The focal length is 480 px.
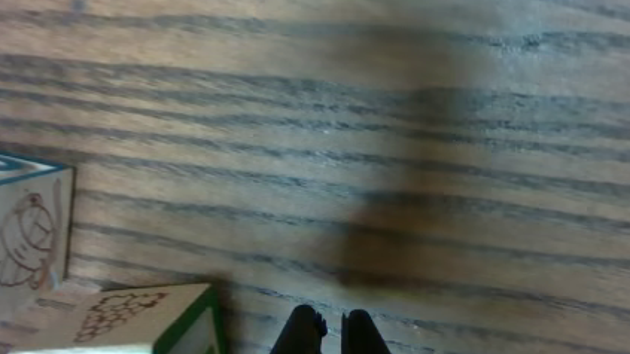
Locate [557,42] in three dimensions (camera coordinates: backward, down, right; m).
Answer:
(-0.096, -0.028, 0.050)

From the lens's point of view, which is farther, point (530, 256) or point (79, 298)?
point (79, 298)

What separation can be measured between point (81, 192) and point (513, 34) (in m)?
0.106

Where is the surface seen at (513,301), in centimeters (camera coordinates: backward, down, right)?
(-10.6, 2.8, 4.4)

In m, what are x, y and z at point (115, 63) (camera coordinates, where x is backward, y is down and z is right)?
(-0.114, -0.027, -0.046)

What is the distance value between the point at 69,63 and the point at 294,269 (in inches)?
2.83

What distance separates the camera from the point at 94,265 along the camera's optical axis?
12.3 centimetres

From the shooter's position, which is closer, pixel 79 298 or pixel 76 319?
pixel 76 319

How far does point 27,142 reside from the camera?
0.121 m

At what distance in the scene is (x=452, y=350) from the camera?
0.110 m

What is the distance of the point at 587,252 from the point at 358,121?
57mm

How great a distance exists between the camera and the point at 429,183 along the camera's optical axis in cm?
10.5

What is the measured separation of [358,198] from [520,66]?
0.147ft

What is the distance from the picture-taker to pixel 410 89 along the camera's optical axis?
0.336 ft

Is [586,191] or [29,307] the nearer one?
[586,191]

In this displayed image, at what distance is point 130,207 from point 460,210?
0.078 meters

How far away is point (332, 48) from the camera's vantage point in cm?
10.4

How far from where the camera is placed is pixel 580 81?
0.315 ft

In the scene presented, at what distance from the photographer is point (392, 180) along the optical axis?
106mm

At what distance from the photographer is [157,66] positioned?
0.368 ft

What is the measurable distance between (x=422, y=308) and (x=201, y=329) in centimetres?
4.9
